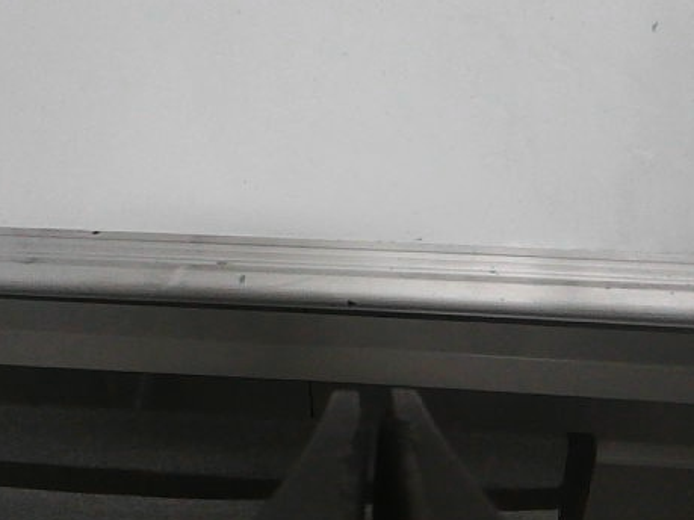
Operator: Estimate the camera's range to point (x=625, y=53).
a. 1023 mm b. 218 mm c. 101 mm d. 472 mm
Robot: b
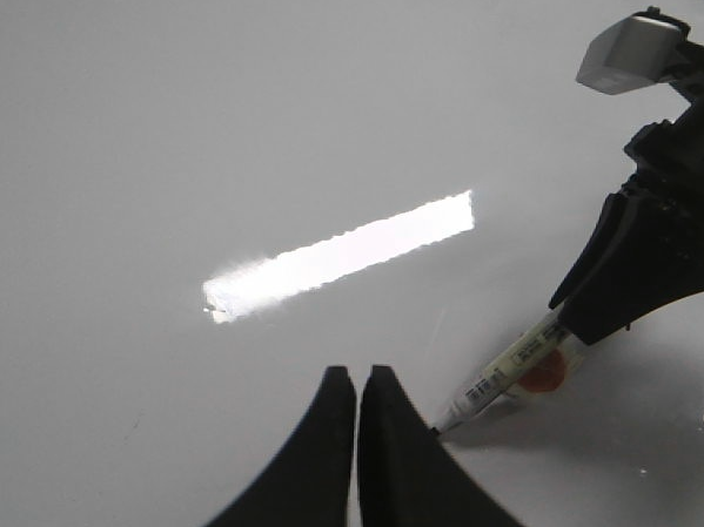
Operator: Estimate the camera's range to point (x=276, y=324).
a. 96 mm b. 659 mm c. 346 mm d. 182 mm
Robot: c
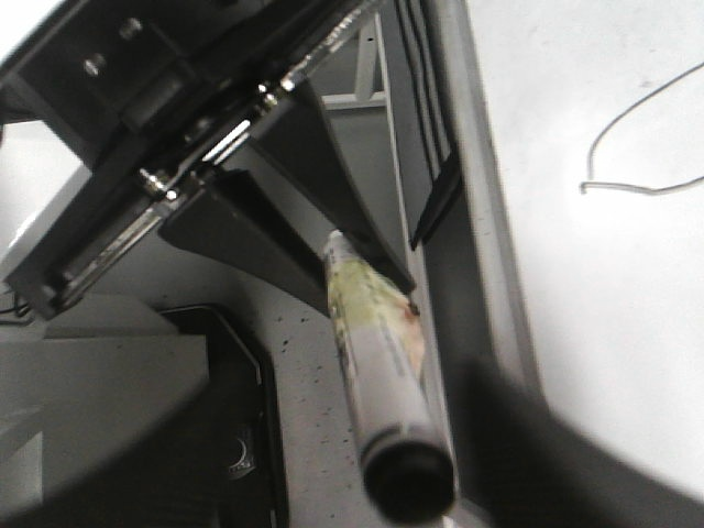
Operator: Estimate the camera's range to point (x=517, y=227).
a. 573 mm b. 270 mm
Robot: b
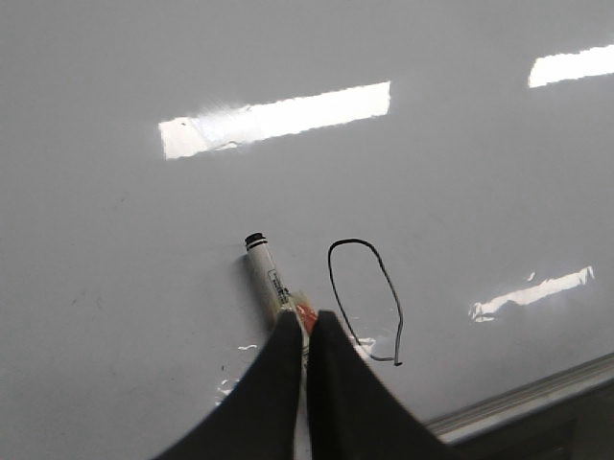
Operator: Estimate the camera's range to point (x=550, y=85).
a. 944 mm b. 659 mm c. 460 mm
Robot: c
